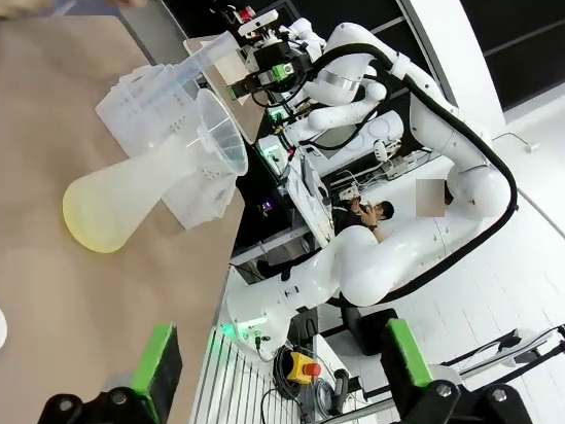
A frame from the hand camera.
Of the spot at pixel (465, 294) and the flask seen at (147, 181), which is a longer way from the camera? the spot at pixel (465, 294)
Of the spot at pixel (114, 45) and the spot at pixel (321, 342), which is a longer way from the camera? the spot at pixel (321, 342)
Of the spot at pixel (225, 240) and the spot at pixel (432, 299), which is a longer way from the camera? the spot at pixel (432, 299)
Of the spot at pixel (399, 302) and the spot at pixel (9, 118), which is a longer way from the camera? the spot at pixel (399, 302)
